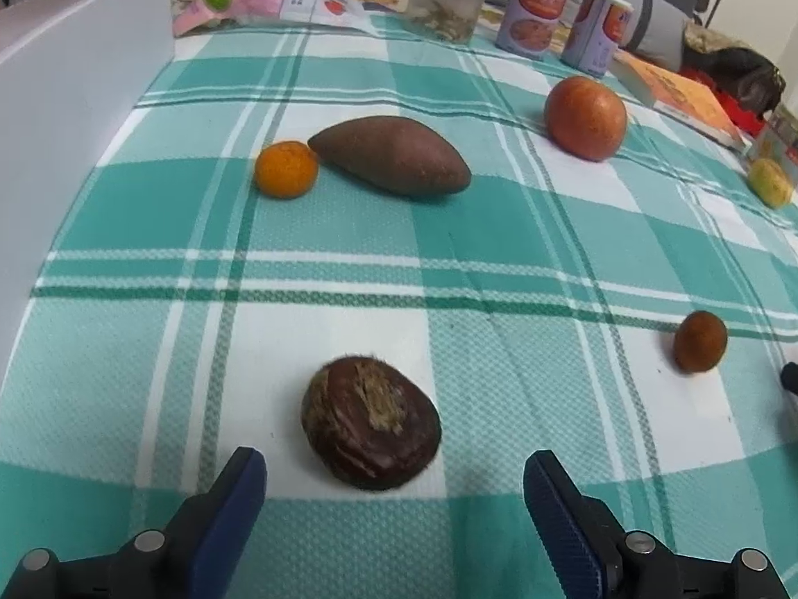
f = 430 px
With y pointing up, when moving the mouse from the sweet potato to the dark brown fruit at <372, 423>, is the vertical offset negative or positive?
negative
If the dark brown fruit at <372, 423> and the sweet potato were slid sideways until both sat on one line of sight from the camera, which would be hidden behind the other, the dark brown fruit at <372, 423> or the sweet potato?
the sweet potato
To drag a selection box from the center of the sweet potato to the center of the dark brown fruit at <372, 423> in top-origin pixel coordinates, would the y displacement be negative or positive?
positive
